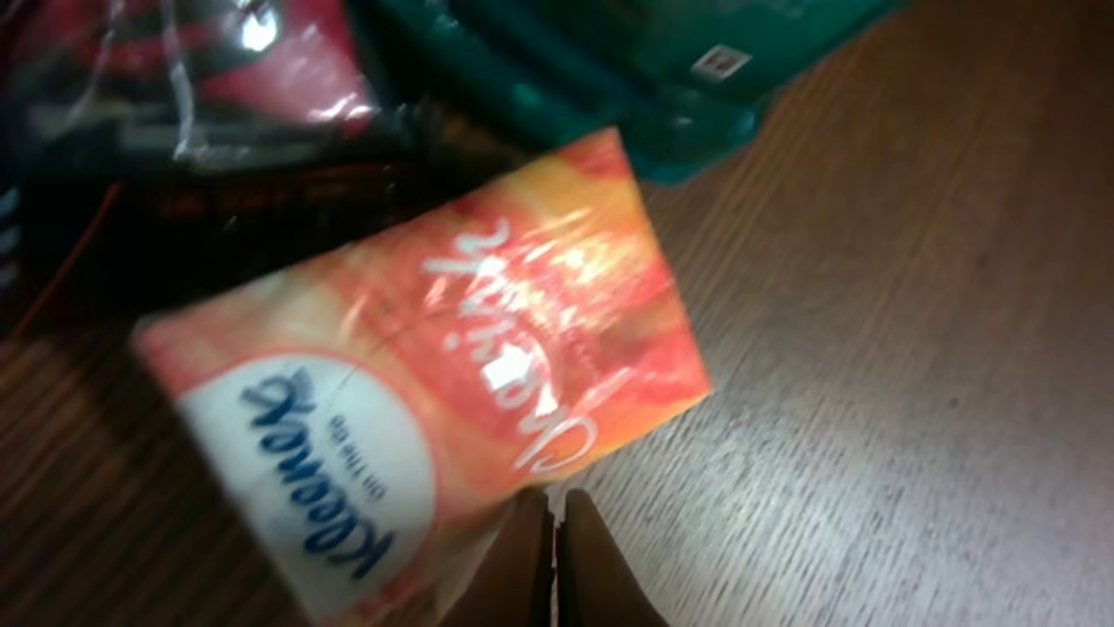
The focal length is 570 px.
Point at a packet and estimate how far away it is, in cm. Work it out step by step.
Pixel: (411, 377)
Edges: (374, 236), (493, 519)
Size in the image = sqrt((493 - 374)**2 + (519 - 236)**2) = 307 px
Actual size ~ 4.6 cm
Distance from the camera = focal length * actual size / size in the image = 570 * 4.6 / 307 = 8.5 cm
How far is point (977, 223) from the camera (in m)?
0.17
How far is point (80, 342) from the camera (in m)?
0.09
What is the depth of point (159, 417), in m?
0.09
